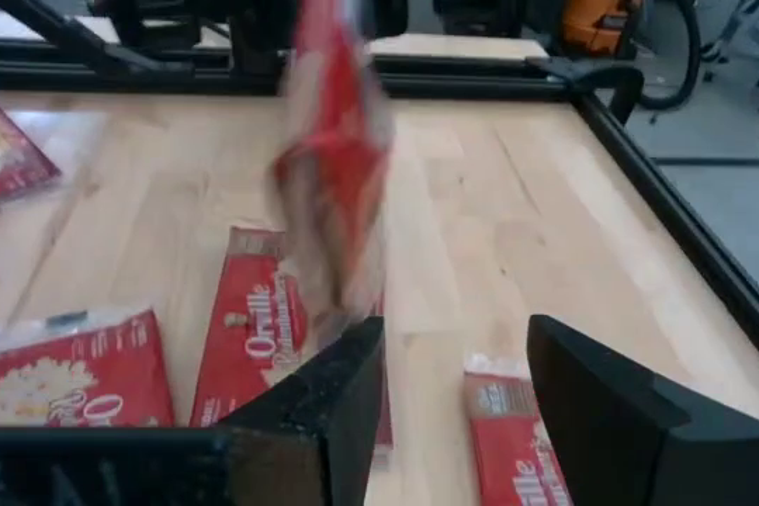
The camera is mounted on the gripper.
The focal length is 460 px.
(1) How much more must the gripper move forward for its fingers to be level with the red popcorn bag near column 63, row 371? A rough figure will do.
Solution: 11 centimetres.
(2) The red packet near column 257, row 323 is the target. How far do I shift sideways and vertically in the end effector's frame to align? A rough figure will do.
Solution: Left: 10 centimetres, then down: 8 centimetres.
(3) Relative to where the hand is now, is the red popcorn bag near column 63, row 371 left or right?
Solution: Left.
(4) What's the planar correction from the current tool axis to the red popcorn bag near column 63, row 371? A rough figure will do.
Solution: Left: 20 centimetres, then down: 9 centimetres.
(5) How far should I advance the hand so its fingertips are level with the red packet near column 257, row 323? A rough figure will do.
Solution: 15 centimetres.
